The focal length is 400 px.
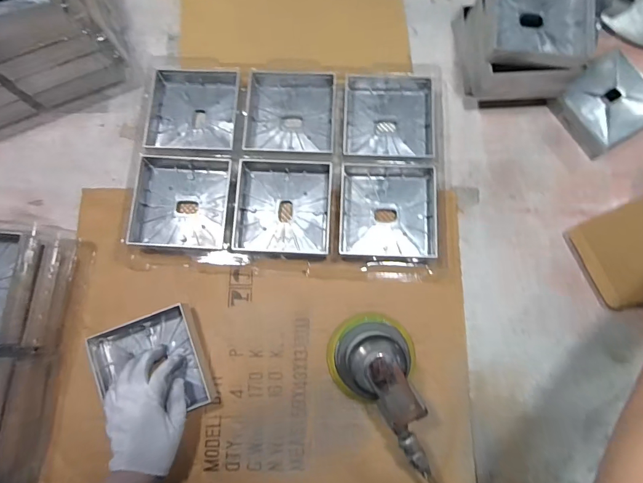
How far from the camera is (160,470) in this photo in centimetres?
47.6

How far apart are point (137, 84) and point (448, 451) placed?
2.391 ft

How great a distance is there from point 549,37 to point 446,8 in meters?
0.21

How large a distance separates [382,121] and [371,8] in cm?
22.7

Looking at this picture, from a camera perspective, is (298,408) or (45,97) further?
(45,97)

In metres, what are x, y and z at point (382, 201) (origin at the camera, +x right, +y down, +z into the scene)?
(0.091, -0.060, 0.593)

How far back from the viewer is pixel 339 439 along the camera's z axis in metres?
0.54

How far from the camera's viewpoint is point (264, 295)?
1.882ft

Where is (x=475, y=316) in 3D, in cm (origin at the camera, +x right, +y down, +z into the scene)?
(22.2, 10.8, 57.1)

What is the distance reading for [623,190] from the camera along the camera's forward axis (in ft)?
2.02

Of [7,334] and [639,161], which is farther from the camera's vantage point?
[639,161]

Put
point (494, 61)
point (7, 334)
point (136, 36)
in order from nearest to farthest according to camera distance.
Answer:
point (7, 334) < point (494, 61) < point (136, 36)

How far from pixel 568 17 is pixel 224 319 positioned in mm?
641

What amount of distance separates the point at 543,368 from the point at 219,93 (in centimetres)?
63.8

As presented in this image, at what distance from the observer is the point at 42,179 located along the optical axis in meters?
0.64

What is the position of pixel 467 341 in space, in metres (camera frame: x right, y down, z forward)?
(0.207, 0.142, 0.562)

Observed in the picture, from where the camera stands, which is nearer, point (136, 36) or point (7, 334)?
point (7, 334)

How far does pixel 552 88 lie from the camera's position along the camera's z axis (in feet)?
1.92

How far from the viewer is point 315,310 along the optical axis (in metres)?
0.57

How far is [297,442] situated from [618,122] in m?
0.67

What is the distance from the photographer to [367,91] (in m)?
0.64

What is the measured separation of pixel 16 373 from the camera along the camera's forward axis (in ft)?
1.61

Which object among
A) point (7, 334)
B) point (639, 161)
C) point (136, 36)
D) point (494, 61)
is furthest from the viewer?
point (136, 36)
